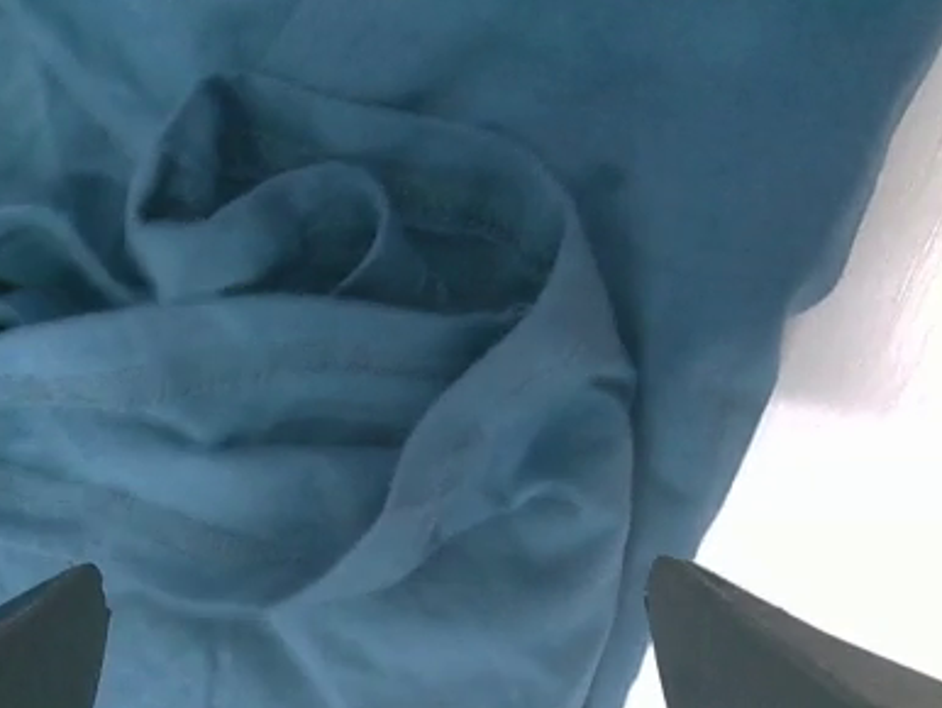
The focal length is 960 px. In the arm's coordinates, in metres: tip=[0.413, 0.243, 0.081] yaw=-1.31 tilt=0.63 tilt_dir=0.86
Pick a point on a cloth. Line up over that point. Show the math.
Cloth: pixel (318, 255)
Where the gripper would land: (443, 510)
Gap right in the image ≈ -0.033 m
Gap up in the image ≈ 0.043 m
Image right, in the arm's axes = (cos(yaw), sin(yaw)) = (cos(-1.31), sin(-1.31)) = (0.258, -0.966)
Image up, in the arm's axes = (-sin(yaw), cos(yaw)) = (0.966, 0.258)
Move = gap right · image right + gap up · image up = -0.033 · (0.258, -0.966) + 0.043 · (0.966, 0.258) = (0.033, 0.043) m
New position = tip + move = (0.413, 0.243) + (0.033, 0.043) = (0.446, 0.286) m
Distance to move = √(0.033² + 0.043²) = 0.054 m
Lined up to begin with (within 0.02 m)? 0.054 ≥ 0.02, so no
